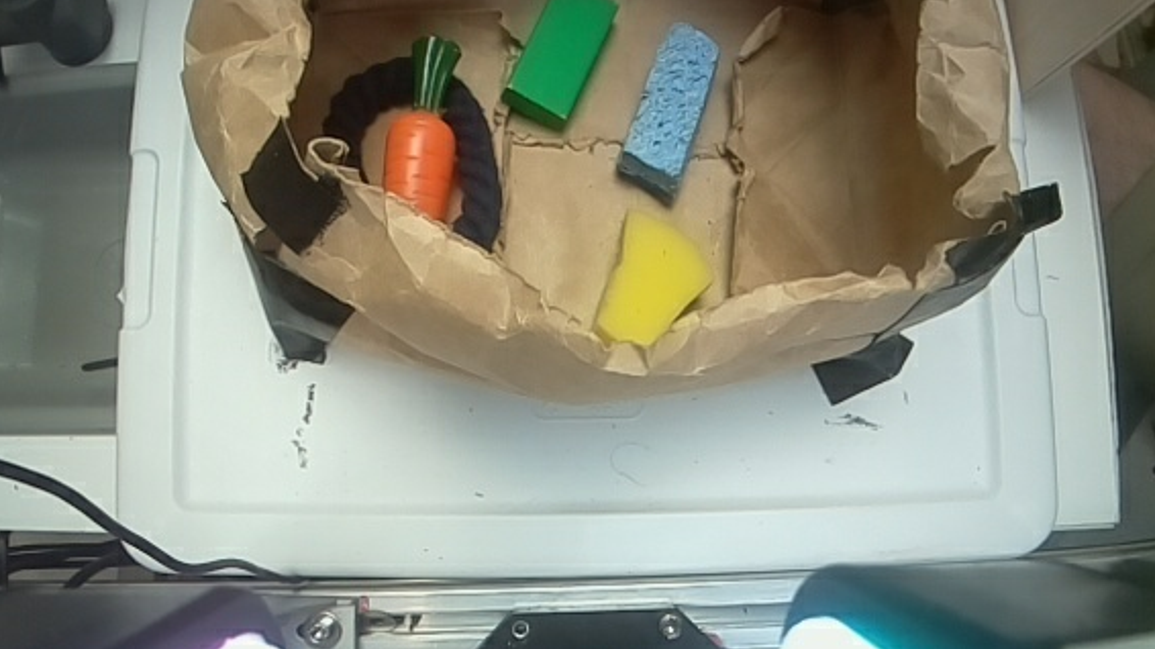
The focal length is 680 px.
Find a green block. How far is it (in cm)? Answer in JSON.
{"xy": [564, 45], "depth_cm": 28.3}
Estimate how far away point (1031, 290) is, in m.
0.285
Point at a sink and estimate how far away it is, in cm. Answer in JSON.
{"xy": [13, 241], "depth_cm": 37.2}
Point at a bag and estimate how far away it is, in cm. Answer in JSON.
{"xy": [503, 333], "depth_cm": 17.0}
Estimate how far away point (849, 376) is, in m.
0.279
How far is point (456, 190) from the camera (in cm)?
27.9
